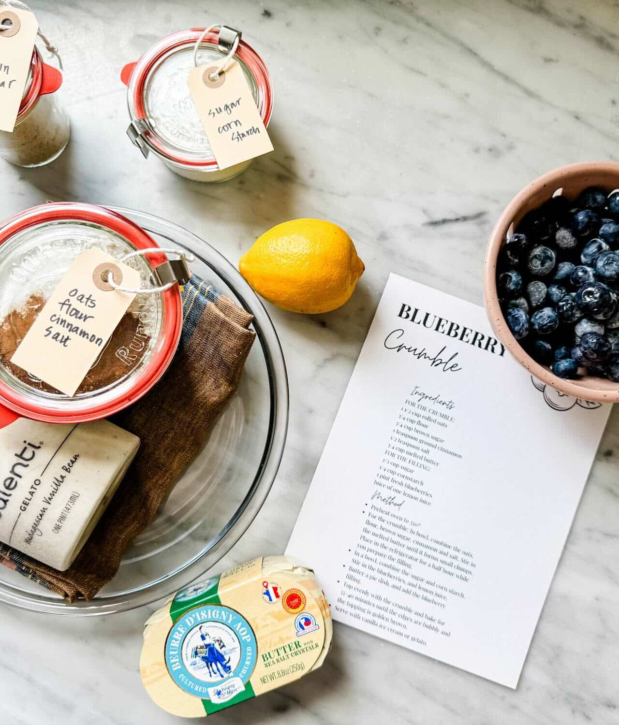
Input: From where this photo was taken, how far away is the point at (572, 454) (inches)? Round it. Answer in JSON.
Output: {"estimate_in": 24}
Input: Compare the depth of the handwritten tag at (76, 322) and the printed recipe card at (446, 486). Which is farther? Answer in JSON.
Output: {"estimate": "printed recipe card"}
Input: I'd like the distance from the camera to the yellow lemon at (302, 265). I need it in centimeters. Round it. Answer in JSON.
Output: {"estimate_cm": 56}
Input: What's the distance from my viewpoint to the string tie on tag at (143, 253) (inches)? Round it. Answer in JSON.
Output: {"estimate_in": 20}
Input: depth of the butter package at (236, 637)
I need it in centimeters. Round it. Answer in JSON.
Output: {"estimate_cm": 57}
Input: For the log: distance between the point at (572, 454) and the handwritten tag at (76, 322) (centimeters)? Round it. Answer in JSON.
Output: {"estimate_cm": 34}
